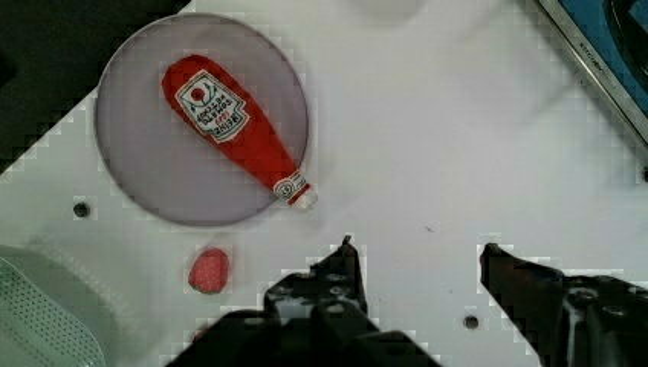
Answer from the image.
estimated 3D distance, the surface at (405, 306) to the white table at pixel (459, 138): 7.9 inches
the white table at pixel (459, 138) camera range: 21.3 inches
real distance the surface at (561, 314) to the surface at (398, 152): 16.3 inches
